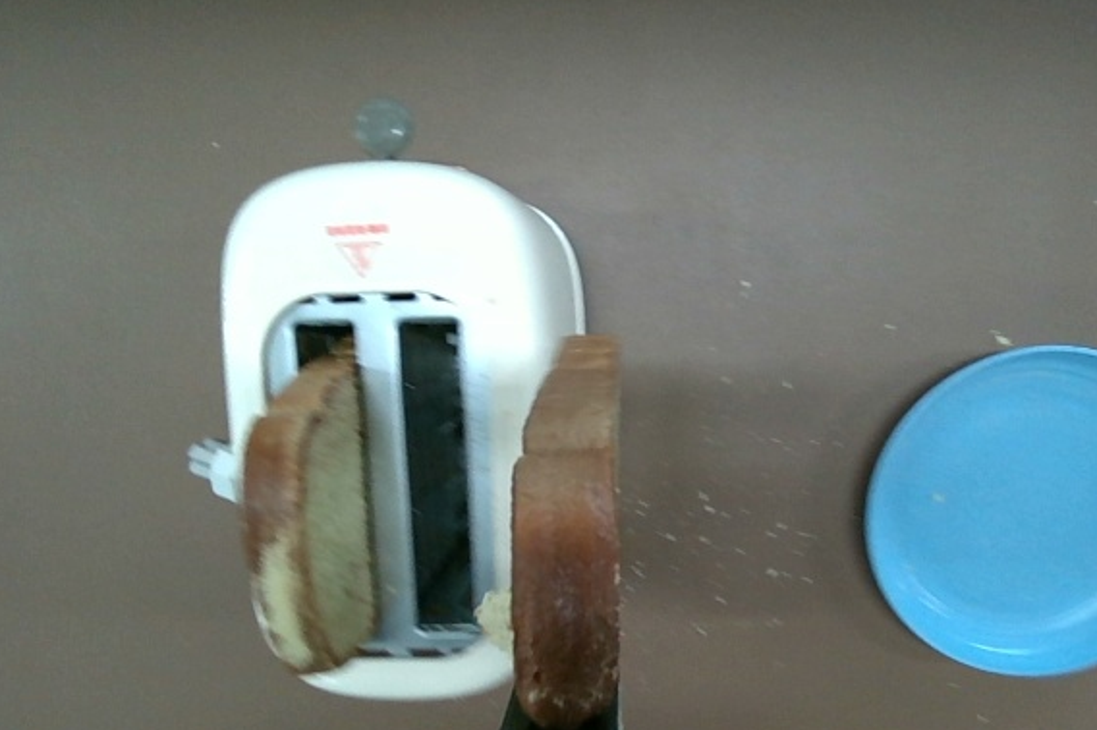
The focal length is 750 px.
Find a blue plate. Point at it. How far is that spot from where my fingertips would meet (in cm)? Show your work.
Where the fingertips would meet: pixel (565, 708), depth ≈ 16.4 cm
Blue plate: pixel (1043, 510), depth ≈ 44.7 cm
Ahead = object depth - fingertip depth = 44.7 - 16.4 = 28.3 cm
Right of the fingertips ≈ 26.9 cm
Down from the fingertips ≈ -1.1 cm
Straight-line distance = √(ahead² + right² + down²) = √(28.3² + 26.9² + (-1.1)²) = 39.1 cm
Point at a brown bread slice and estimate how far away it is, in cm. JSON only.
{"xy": [568, 532], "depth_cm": 13.7}
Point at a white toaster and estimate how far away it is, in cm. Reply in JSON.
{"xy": [396, 263], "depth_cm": 28.2}
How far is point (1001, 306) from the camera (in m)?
0.435
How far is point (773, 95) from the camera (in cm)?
42.0
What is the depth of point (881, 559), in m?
0.441
